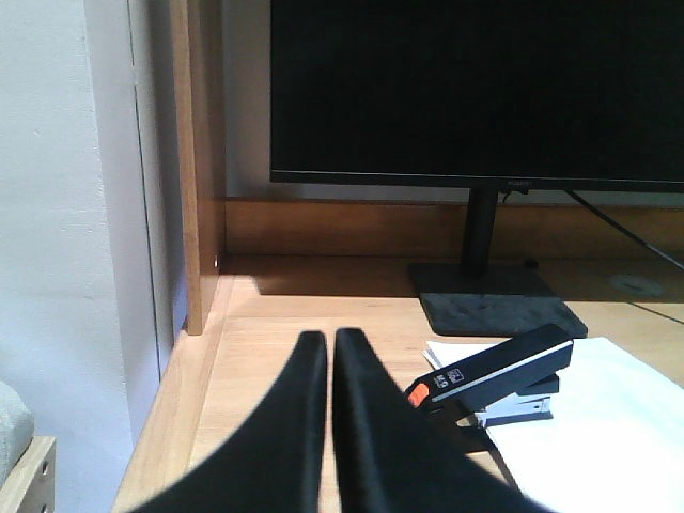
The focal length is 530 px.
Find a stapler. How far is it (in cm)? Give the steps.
Position in the image: (504, 384)
Edge pixels: (482, 351), (511, 421)
Span in the image = sqrt((511 - 482)^2 + (421 - 351)^2) = 76 px
Physical span ≈ 6.2 cm
Depth = focal length * physical span / span in the image = 530 * 6.2 / 76 = 43.2 cm
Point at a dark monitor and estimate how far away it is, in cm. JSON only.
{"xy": [487, 96], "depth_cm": 54.1}
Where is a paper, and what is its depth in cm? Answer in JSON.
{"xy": [609, 451], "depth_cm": 39.4}
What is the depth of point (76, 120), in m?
0.47
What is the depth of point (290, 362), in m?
0.10
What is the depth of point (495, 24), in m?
0.52
